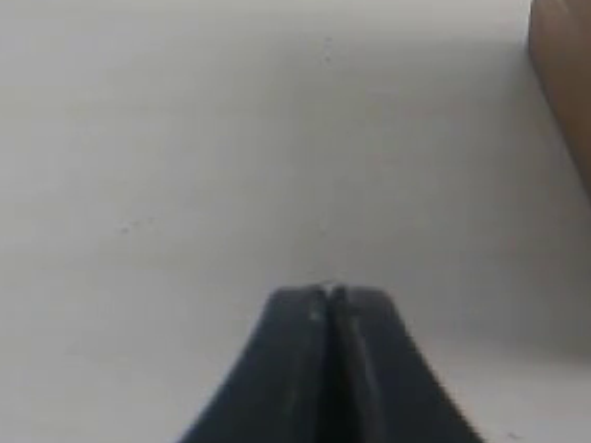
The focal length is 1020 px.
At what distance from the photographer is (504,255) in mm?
381

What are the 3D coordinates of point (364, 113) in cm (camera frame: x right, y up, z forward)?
(3.0, 4.6, 43.9)

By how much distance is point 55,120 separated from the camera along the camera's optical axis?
0.42 metres

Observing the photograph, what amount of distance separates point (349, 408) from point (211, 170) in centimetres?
31.6

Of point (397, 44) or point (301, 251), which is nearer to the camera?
point (301, 251)

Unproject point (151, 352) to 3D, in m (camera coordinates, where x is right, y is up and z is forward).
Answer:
(-0.046, -0.041, 0.340)

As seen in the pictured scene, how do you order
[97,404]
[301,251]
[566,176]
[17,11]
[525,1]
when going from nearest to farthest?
[97,404] < [301,251] < [566,176] < [17,11] < [525,1]

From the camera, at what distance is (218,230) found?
38.2 cm

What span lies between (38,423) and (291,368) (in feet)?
0.78

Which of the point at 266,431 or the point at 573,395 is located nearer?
the point at 266,431

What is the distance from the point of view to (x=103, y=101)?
1.421ft

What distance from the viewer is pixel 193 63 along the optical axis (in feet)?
1.50

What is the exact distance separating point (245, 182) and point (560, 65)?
147mm

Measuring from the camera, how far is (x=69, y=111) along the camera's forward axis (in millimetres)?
427

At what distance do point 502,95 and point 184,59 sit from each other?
0.14 meters

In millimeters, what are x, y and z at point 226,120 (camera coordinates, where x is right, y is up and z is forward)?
(-29, 42, 429)

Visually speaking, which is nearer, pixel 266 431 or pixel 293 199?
pixel 266 431

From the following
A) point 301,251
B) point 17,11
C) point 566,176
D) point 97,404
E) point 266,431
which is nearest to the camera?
point 266,431

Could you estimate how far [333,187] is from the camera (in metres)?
0.40

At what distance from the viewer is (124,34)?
472 mm

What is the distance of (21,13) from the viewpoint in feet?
1.57

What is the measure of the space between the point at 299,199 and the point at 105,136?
0.09 meters

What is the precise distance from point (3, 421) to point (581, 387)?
180mm
